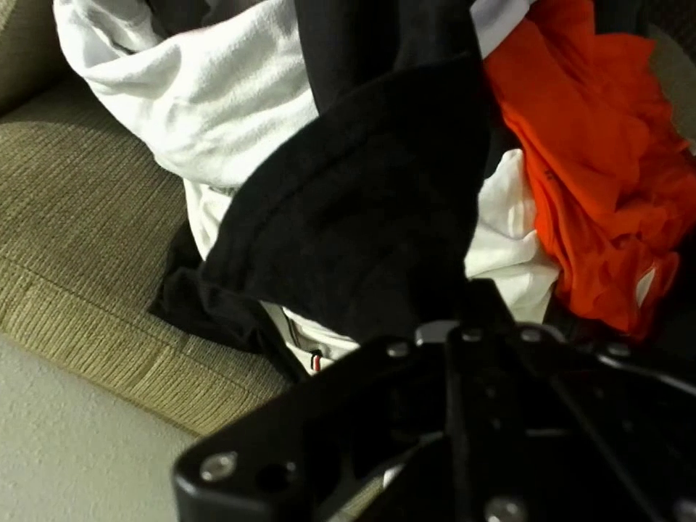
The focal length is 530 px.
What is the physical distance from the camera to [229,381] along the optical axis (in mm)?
577

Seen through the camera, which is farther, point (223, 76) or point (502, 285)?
point (502, 285)

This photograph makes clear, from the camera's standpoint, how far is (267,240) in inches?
6.35

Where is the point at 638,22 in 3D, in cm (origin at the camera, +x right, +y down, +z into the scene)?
(32.8, -26.9, 58.6)

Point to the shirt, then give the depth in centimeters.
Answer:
(357, 209), 16.0 centimeters

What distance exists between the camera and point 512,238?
0.468 metres

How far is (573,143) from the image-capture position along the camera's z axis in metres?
0.468

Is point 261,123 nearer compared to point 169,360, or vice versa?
point 261,123

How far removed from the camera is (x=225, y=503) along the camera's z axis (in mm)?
80

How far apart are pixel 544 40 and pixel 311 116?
9.21 inches

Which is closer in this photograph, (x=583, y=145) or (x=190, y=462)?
(x=190, y=462)

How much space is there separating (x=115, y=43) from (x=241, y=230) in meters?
0.354

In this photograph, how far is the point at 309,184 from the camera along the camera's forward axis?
0.519 ft

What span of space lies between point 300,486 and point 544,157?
442 mm

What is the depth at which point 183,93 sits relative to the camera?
17.40 inches

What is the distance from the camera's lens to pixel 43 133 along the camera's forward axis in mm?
584

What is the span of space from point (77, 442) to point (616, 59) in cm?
73.7

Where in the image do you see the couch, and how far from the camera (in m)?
(77,226), 0.544 m

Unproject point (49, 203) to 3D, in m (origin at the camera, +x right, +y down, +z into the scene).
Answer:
(-0.292, -0.057, 0.539)
